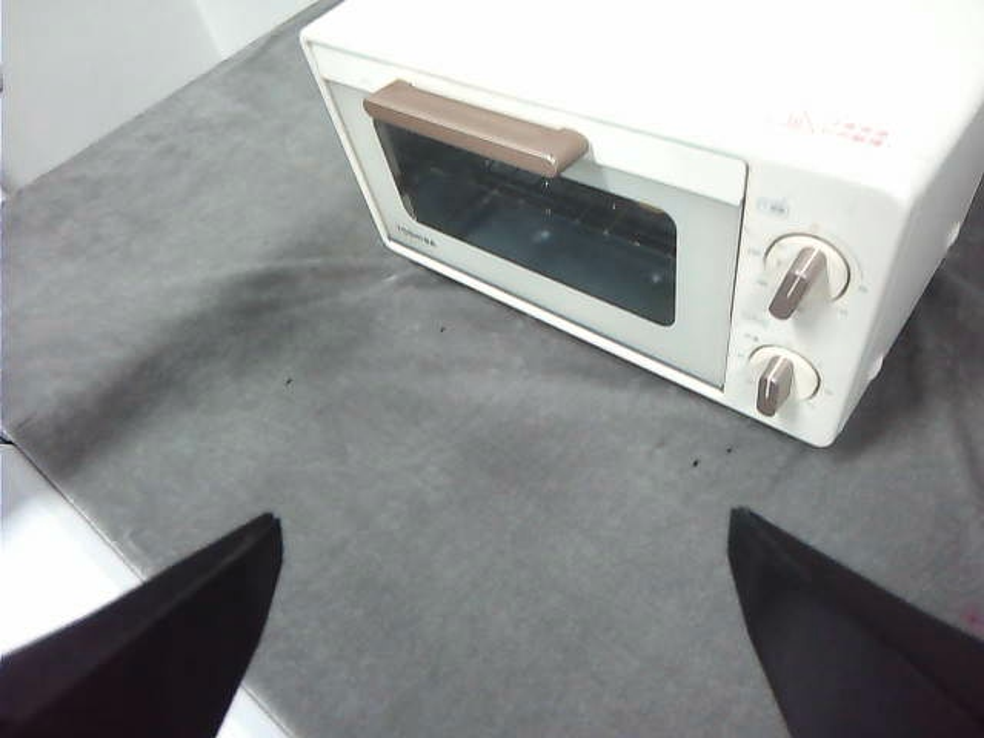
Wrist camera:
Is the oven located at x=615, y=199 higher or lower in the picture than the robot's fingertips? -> In the picture, the oven located at x=615, y=199 appears higher than the robot's fingertips.
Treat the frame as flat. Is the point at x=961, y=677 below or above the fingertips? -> In the frame, the point at x=961, y=677 is below the fingertips.
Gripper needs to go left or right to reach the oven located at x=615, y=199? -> Right, as far as I can tell.
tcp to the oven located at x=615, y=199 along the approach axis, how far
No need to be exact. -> Close to 10 inches.
